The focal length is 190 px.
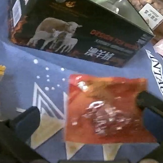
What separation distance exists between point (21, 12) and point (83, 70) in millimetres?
108

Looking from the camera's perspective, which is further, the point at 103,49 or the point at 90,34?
the point at 103,49

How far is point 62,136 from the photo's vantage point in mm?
168

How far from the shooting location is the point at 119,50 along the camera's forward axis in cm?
26.5

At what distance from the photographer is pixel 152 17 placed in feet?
1.180

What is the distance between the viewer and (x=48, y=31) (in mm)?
192

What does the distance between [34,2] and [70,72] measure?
9.2cm

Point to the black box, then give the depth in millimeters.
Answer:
(74, 24), 195 millimeters

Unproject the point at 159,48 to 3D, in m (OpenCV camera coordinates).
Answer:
(0.231, -0.096, 0.514)

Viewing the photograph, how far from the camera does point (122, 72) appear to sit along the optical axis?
1.002 feet

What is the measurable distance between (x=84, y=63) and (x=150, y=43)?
0.984ft

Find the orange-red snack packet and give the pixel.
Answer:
(105, 106)

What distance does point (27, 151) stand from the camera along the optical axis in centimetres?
7.2

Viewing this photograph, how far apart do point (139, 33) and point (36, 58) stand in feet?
0.477

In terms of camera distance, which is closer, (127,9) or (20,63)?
(20,63)

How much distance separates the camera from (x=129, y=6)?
1.039 ft

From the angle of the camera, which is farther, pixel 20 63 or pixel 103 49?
pixel 103 49

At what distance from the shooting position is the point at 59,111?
0.182 meters

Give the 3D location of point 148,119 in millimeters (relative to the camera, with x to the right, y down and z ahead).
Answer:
(49, 29, 128)
